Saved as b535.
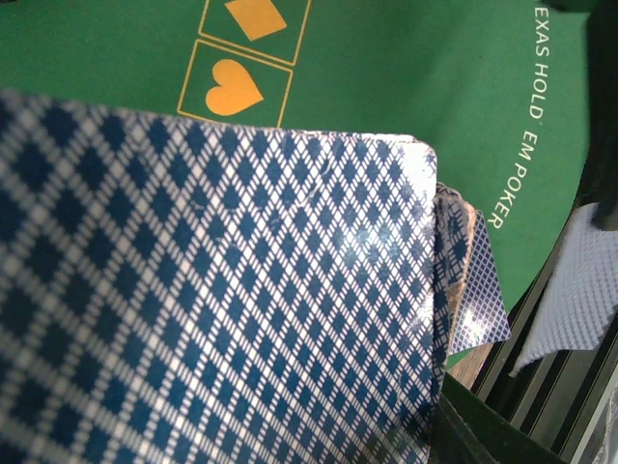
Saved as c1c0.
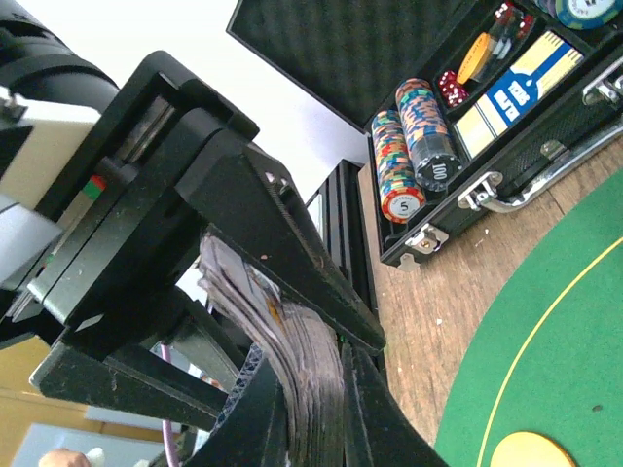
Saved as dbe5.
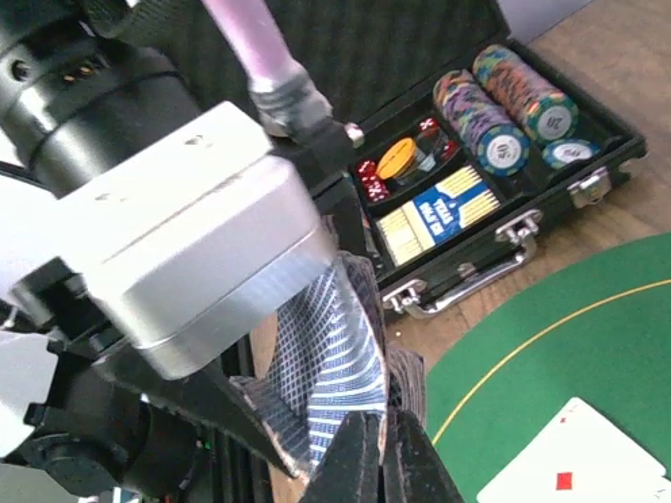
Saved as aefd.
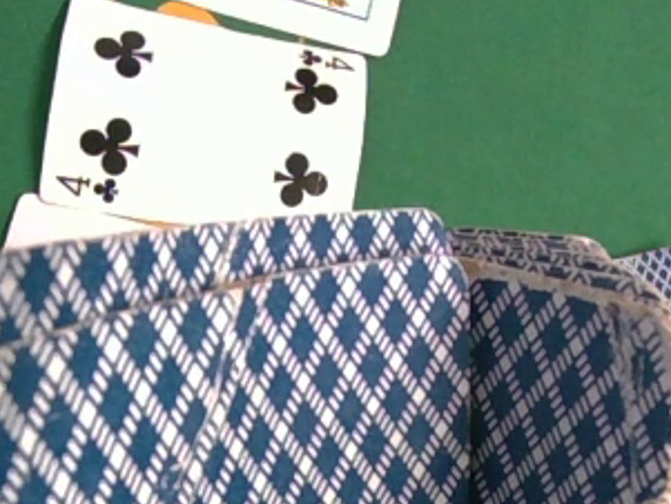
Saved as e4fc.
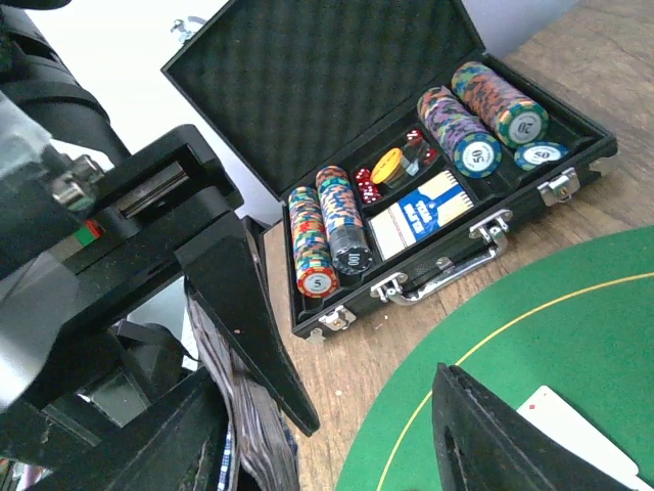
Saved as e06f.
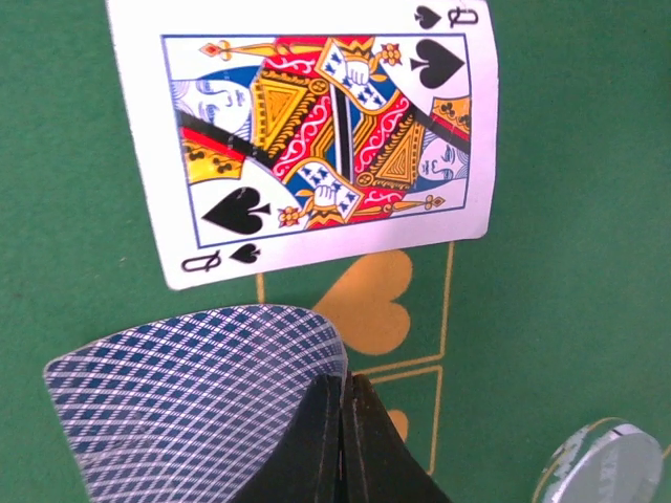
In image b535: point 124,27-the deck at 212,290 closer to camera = deck at 212,290
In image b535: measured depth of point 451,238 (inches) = 2
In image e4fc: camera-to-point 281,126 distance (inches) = 19
